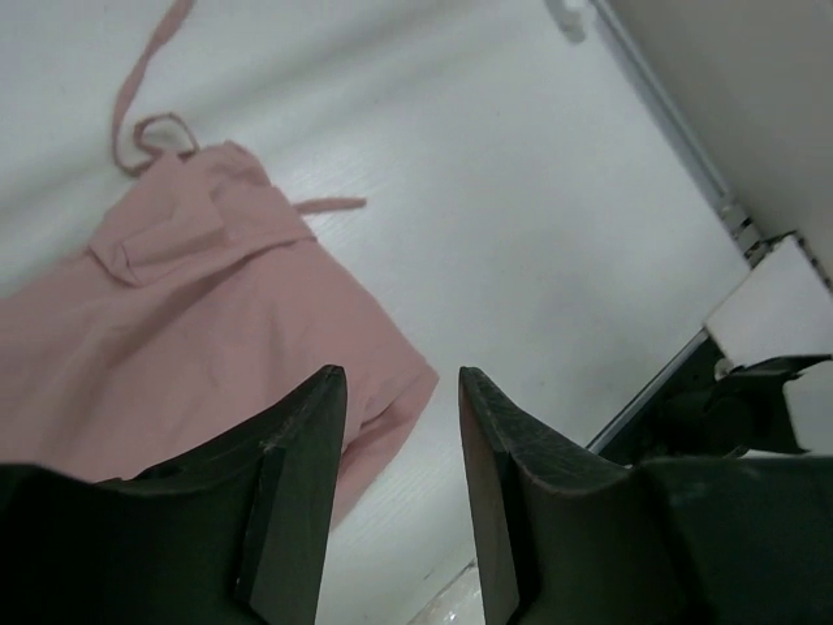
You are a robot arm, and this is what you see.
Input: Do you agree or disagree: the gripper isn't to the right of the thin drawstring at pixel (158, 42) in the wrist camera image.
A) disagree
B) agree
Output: A)
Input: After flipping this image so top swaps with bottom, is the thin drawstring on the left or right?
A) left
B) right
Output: A)
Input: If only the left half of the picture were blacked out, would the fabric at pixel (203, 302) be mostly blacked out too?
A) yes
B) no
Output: A)
